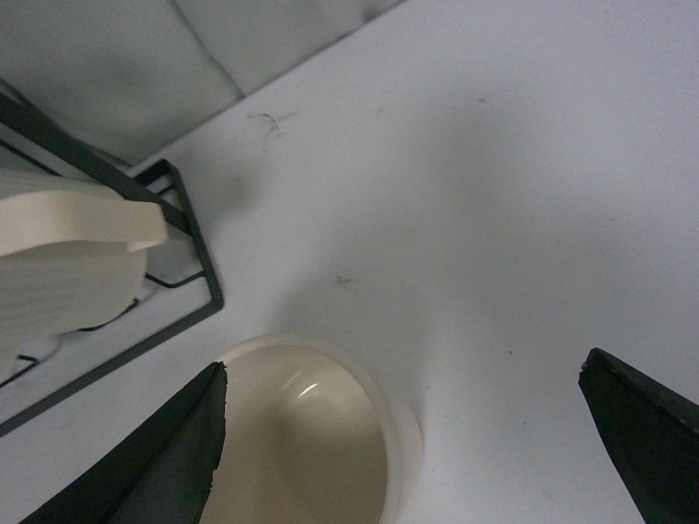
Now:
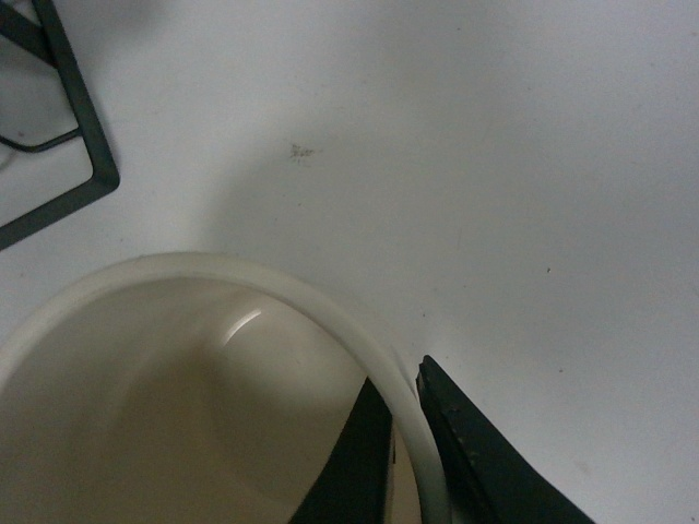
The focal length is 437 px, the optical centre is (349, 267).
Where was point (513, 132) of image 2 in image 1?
[479, 262]
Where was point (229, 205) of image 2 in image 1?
[297, 317]
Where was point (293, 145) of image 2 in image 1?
[337, 276]
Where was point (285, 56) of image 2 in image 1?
[331, 221]
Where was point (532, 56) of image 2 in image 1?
[487, 214]
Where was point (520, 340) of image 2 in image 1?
[495, 401]
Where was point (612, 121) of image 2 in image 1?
[542, 253]
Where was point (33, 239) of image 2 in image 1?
[166, 344]
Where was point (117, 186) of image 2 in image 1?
[222, 306]
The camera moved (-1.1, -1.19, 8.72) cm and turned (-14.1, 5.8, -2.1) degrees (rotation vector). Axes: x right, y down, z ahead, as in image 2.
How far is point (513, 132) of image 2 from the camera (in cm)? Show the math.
Same point in image 1: (479, 262)
Lens distortion: small
Without the rotation = (479, 262) rotated by (14.1, -5.8, 2.1) degrees = (437, 157)
Parallax in x = 437 - 513 = -76 px
Pixels from centre = 437 - 349 = 88 px
Depth = (focal length * move right - pixels from centre * move ahead) / parallax = (437 * (-1.1) - 88 * 8.72) / (-76) = (-480.7 - 767.36) / (-76) = -1248.06 / (-76) = 16.4 cm
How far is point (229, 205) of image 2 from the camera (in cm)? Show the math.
Same point in image 1: (297, 317)
Lens distortion: small
Without the rotation = (297, 317) rotated by (14.1, -5.8, 2.1) degrees = (251, 206)
Parallax in x = 251 - 229 = 22 px
Pixels from centre = 251 - 349 = -98 px
Depth = (focal length * move right - pixels from centre * move ahead) / parallax = (437 * (-1.1) - (-98) * 8.72) / 22 = (-480.7 - (-854.56)) / 22 = 373.86 / 22 = 17.0 cm
